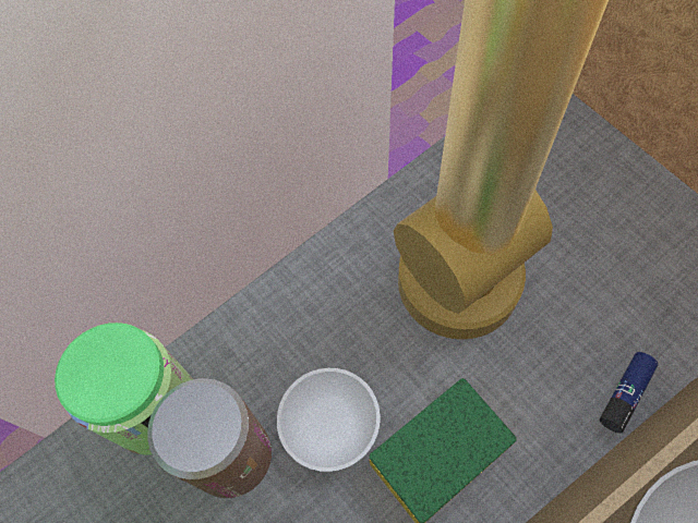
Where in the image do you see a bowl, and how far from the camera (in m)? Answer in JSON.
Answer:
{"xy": [328, 420], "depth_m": 0.564}

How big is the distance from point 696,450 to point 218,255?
2.403 ft

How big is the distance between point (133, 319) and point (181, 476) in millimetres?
628

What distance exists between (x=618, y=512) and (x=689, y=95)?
433mm

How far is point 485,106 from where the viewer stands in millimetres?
347

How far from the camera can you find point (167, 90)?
0.733 metres

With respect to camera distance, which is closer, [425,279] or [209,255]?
[425,279]

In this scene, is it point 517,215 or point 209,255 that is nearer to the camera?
point 517,215

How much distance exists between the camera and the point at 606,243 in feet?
2.067

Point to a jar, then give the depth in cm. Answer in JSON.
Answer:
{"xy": [117, 381], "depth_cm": 46.6}

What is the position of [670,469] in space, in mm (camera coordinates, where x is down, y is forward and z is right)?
(170, 538, 263)

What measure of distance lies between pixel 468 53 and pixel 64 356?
0.337 metres

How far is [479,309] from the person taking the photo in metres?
0.568

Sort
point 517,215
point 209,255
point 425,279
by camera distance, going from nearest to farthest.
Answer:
point 517,215 < point 425,279 < point 209,255

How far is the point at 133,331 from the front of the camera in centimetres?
48.1

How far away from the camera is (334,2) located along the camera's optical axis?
81.2 cm

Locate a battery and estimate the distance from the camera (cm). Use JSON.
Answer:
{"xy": [628, 392], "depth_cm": 54.8}

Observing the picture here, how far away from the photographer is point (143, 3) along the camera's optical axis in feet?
2.077

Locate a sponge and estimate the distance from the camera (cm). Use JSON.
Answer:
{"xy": [441, 451], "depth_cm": 52.0}

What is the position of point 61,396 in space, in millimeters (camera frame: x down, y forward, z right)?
(90, 463, -192)

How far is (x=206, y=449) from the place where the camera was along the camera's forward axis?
441 mm
